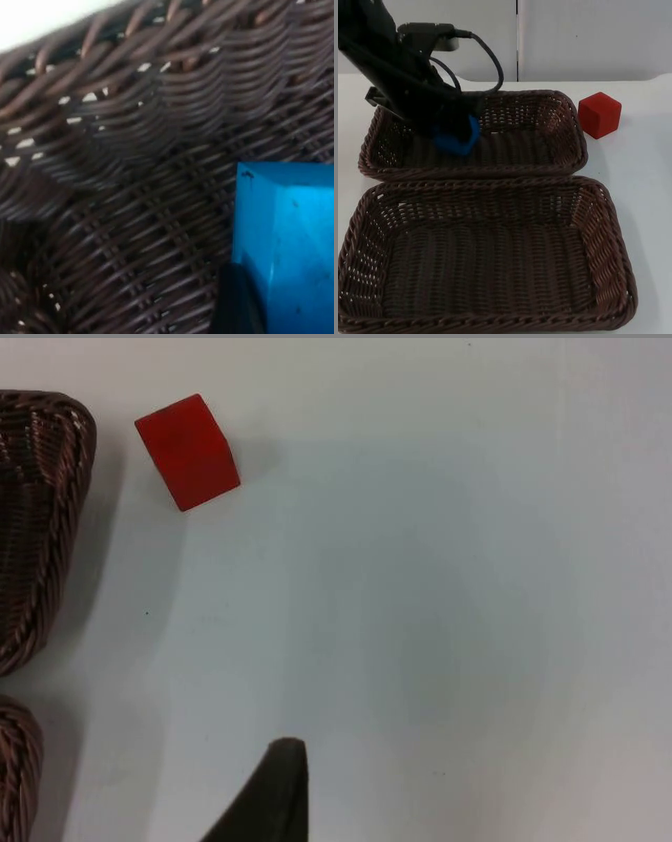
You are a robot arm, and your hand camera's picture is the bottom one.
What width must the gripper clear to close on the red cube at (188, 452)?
about 4.8 cm

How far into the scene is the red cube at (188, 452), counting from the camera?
about 42.3 cm

